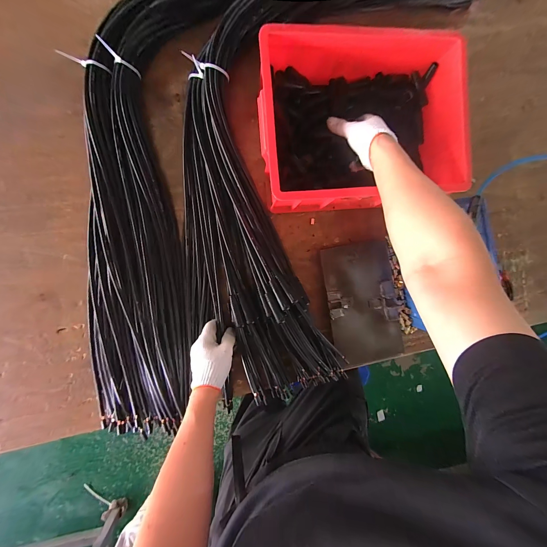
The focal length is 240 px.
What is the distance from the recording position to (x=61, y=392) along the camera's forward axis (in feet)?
1.763

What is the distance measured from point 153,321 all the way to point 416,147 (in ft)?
2.350

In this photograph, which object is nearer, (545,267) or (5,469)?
(545,267)

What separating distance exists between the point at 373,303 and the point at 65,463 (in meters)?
1.752

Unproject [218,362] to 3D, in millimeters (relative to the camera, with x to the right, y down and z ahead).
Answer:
(-107, 174, 479)

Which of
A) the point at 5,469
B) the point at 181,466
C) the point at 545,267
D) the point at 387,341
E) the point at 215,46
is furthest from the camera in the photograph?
the point at 5,469

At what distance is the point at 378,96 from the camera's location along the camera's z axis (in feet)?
1.807

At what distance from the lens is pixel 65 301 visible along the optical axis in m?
0.529

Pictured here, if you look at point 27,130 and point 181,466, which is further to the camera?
point 27,130

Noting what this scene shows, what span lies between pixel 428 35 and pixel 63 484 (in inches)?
89.14

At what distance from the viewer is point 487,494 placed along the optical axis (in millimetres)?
167

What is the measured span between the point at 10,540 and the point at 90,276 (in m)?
1.941

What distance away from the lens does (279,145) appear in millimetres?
506

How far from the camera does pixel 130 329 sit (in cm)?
52.4

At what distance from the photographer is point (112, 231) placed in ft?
1.655

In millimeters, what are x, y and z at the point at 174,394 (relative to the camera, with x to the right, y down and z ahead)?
(-221, 269, 544)

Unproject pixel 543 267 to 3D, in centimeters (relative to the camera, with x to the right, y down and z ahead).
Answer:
(79.0, -1.6, 71.6)

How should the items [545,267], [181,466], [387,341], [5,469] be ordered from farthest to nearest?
[5,469] → [545,267] → [387,341] → [181,466]

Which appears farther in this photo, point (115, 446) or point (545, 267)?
point (115, 446)

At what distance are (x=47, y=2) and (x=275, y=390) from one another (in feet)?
3.248

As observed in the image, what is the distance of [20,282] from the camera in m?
0.514

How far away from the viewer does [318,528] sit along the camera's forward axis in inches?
8.81

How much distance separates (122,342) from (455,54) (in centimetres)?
90.1
